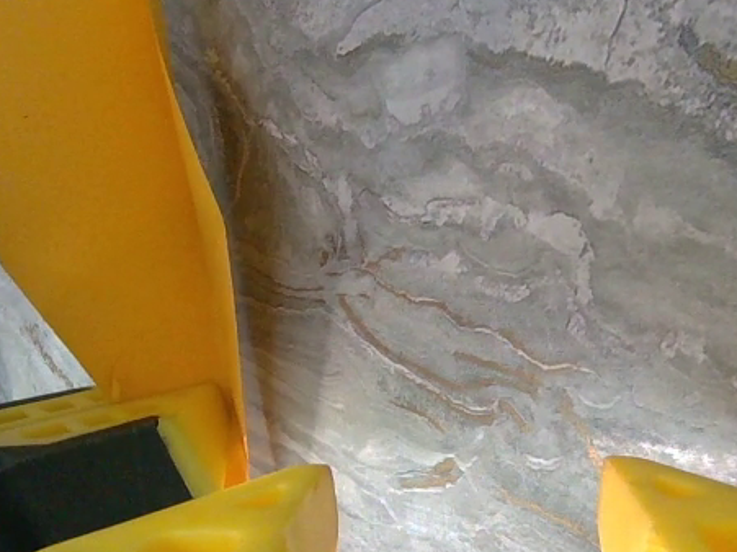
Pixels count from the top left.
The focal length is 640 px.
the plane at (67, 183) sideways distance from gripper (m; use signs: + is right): -0.107
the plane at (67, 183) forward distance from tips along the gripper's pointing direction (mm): 94
